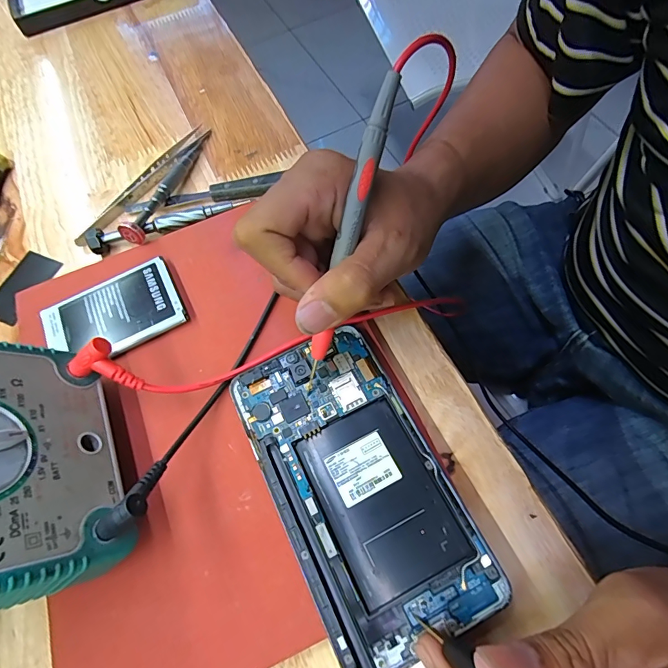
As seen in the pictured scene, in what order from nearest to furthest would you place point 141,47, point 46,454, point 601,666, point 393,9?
point 601,666 → point 46,454 → point 141,47 → point 393,9

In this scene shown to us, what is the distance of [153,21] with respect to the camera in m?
0.41

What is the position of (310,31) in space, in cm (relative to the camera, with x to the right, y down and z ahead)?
(-9.1, -117.4, 162.4)

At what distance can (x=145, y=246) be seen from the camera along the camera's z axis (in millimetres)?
278

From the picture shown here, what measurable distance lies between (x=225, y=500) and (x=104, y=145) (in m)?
0.30

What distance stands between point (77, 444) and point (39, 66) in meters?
0.40

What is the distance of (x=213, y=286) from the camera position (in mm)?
261

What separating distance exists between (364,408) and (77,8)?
0.49m

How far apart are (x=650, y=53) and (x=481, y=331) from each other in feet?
0.86

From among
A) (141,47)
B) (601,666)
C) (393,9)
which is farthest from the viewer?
(393,9)

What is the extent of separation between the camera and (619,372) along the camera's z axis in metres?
0.35

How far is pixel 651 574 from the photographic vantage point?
0.502 ft

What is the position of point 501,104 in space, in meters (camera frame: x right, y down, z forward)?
(0.121, -0.165, 0.301)

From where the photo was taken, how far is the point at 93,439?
0.639 ft

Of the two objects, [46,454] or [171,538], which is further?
[171,538]

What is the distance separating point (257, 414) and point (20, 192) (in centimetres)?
27.1

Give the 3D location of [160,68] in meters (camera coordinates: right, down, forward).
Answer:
(-0.156, -0.238, 0.375)

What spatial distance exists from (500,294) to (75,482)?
403 mm

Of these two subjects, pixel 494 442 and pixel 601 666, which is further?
pixel 494 442

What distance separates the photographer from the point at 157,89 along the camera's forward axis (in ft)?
1.19

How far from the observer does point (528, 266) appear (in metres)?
0.42

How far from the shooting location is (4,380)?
0.18 m

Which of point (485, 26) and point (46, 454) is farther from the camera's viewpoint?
point (485, 26)
